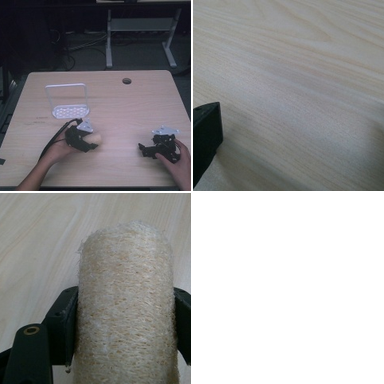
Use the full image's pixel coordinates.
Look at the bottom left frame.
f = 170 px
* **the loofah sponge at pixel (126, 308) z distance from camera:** 59 millimeters
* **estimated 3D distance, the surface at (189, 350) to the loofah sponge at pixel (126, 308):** 32 millimeters
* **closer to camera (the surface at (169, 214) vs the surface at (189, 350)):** the surface at (189, 350)
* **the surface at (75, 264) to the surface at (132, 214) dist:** 74 millimeters
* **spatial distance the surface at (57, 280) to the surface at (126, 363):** 98 millimeters
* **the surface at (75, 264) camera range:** 143 millimeters
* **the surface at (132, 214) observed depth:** 160 millimeters
